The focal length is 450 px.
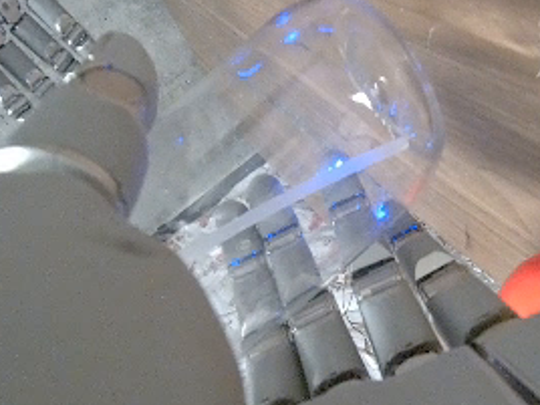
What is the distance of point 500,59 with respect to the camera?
0.542 ft

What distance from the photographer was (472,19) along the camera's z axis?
16.8cm

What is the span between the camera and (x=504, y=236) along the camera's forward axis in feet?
0.764

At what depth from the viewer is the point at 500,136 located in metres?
0.188

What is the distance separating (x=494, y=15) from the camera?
15.6cm

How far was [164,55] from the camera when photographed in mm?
939

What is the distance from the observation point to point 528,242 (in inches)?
8.34

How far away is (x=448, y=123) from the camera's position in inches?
8.79
